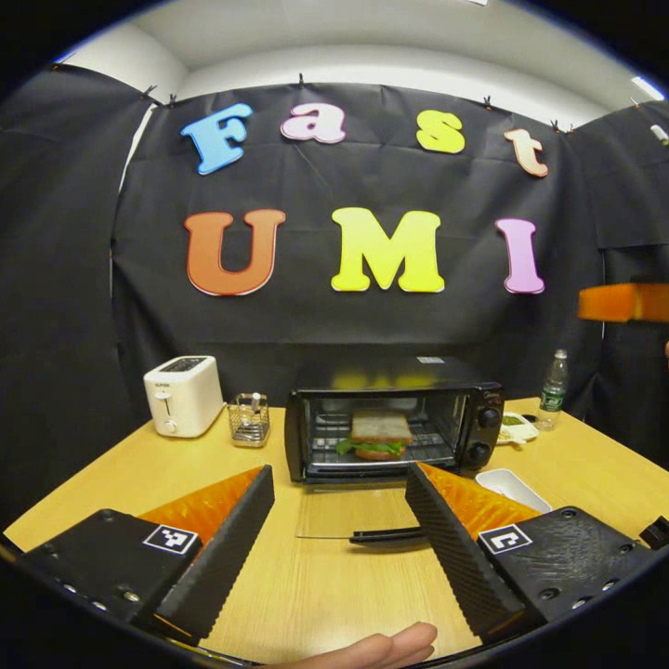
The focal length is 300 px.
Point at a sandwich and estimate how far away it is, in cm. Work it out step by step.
Position in the image: (379, 438)
Opposite edges: (350, 435), (413, 435)
Size in the image = 413 - 350 = 63 px
Actual size: about 10.0 cm
Distance = focal length * actual size / size in the image = 300 * 10.0 / 63 = 47.6 cm
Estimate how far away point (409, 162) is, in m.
0.751
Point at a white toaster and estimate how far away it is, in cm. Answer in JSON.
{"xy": [185, 398], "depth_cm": 52.1}
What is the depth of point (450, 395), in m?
0.388
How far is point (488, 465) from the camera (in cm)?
43.1
